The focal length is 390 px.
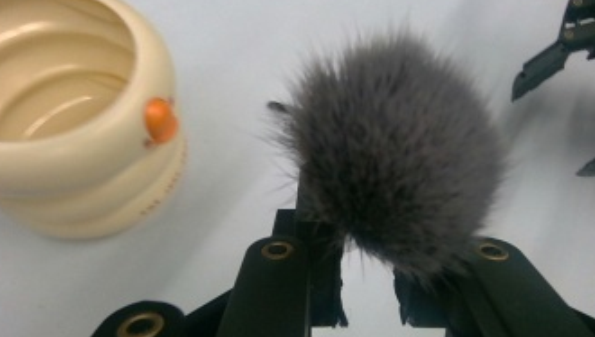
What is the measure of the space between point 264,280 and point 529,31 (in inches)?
16.66

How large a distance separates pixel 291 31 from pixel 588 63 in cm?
30.7

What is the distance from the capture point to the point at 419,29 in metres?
0.35

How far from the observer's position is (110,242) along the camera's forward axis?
23.3 cm

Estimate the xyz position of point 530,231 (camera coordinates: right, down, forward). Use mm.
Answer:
(179, 48, 286)

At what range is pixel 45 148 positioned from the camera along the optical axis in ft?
0.49

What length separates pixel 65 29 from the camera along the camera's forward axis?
0.668 ft

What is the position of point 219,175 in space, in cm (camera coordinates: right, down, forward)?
(-5.1, 0.5, 26.1)

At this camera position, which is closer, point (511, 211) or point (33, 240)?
point (33, 240)

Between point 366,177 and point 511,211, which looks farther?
point 511,211

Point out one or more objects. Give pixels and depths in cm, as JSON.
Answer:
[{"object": "fluffy brush", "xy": [392, 152], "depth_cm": 6.8}]

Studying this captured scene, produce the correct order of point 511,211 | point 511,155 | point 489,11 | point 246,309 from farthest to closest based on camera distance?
1. point 489,11
2. point 511,155
3. point 511,211
4. point 246,309

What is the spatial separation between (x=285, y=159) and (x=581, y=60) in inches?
13.07

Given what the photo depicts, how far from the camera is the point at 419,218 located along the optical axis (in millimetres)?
68

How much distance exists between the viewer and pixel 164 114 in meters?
0.17

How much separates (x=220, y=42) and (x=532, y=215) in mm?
277

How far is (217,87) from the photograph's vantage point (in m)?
0.29

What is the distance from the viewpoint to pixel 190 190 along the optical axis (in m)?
0.25
